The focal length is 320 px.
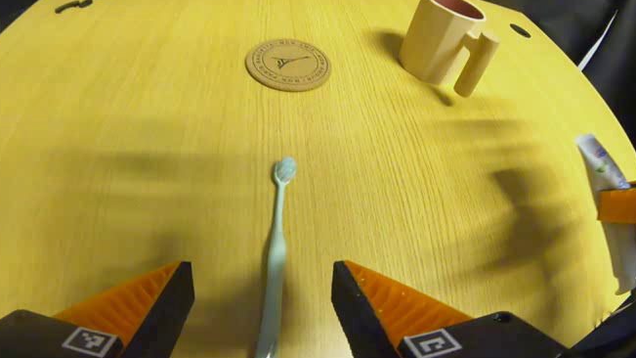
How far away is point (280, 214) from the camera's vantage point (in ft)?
0.694

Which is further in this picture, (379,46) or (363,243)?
(379,46)

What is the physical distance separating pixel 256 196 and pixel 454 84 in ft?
0.833

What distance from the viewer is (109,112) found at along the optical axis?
22.4 centimetres

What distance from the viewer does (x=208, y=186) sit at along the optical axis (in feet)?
0.697

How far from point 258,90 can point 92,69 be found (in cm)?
18.3

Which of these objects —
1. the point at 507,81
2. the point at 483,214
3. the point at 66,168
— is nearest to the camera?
the point at 66,168

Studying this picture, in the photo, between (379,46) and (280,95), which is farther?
(379,46)

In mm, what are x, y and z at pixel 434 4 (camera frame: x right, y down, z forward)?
(129, -193, 259)

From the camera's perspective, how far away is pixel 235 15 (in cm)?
34.1

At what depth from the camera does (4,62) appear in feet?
0.708

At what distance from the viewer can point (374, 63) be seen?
1.107ft

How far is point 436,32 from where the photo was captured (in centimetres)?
28.1

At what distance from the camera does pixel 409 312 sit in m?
0.108

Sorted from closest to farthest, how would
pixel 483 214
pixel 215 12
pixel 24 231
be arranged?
pixel 24 231 < pixel 483 214 < pixel 215 12

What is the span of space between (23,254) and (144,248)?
0.098 m

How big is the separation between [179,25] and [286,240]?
0.311 m

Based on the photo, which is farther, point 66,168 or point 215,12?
point 215,12

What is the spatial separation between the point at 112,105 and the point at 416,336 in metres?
0.288

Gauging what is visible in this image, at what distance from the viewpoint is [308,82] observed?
289mm

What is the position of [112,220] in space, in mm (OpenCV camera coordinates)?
(-137, 38, 180)

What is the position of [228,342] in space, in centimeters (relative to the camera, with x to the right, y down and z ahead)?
(-4.8, 11.5, 16.0)

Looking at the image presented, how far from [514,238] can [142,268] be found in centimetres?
30.0
